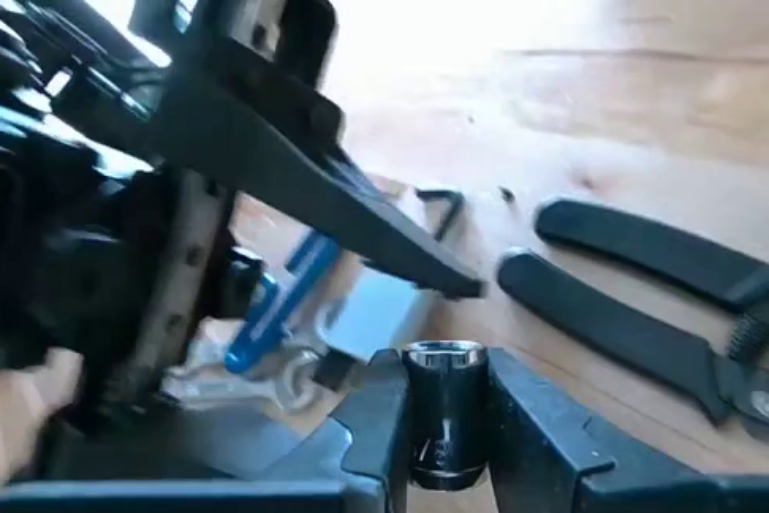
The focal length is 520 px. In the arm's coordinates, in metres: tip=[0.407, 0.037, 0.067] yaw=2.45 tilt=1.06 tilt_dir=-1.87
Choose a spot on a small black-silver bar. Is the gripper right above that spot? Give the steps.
Small black-silver bar: at (440, 414)
Spot straight below the gripper: (447, 371)
Error right in the picture ≈ 0.004 m
Error up in the picture ≈ -0.012 m
Picture right, in the arm's axes = (cos(yaw), sin(yaw)) = (cos(2.45), sin(2.45)) = (-0.770, 0.638)
Picture up, in the arm's axes = (-sin(yaw), cos(yaw)) = (-0.638, -0.770)
Move = error right * picture right + error up * picture up = 0.004 * (-0.770, 0.638) + (-0.012) * (-0.638, -0.770) = (0.005, 0.012) m
Goal = tip + move = (0.407, 0.037) + (0.005, 0.012) = (0.412, 0.049) m
Distance to move = sqrt(0.005^2 + 0.012^2) = 0.013 m
Lined up (within 0.02 m)? 0.013 < 0.02, so yes
